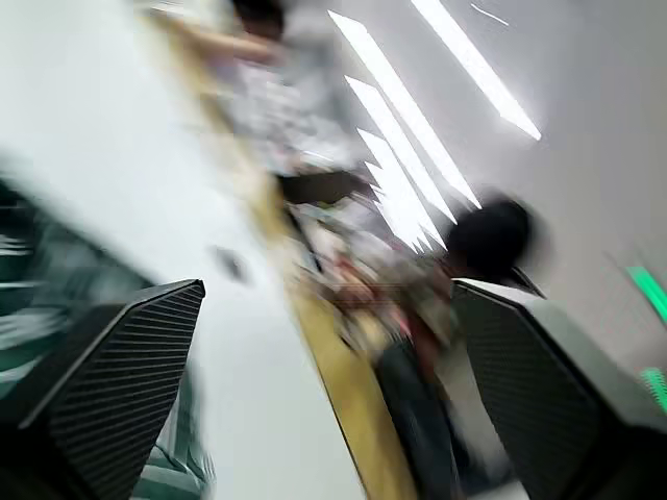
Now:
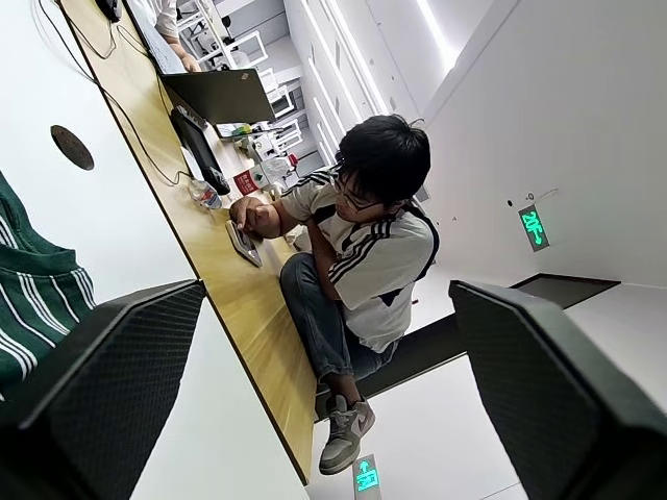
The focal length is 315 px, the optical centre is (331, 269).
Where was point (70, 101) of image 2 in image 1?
[231, 222]
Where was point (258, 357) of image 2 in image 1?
[373, 471]
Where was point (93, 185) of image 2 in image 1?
[249, 301]
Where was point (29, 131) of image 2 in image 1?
[209, 259]
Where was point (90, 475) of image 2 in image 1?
on the gripper
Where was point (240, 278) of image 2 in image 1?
[348, 372]
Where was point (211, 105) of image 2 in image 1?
[316, 199]
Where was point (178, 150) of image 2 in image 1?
[295, 245]
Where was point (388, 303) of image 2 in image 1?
hidden
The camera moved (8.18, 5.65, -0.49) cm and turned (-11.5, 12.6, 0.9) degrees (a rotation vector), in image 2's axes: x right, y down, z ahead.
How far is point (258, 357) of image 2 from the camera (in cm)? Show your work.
Match in image 1: (373, 471)
Lens distortion: small
With the camera's turn undone = (373, 471) rotated by (11.5, -12.6, -0.9) degrees = (305, 390)
Shift in x = 305 - 258 = 47 px
Pixels from centre = 305 - 331 = -26 px
Depth = (focal length * move right - pixels from centre * move ahead) / shift = (315 * 8.18 - (-26) * (-0.49)) / 47 = (2576.7 - 12.74) / 47 = 2563.96 / 47 = 54.6 cm
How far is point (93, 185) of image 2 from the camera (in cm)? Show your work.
Match in image 1: (249, 301)
Lens distortion: small
With the camera's turn undone = (249, 301) rotated by (11.5, -12.6, -0.9) degrees = (169, 239)
Shift in x = 169 - 93 = 76 px
Pixels from centre = 169 - 331 = -162 px
Depth = (focal length * move right - pixels from centre * move ahead) / shift = (315 * 8.18 - (-162) * (-0.49)) / 76 = (2576.7 - 79.38) / 76 = 2497.32 / 76 = 32.9 cm
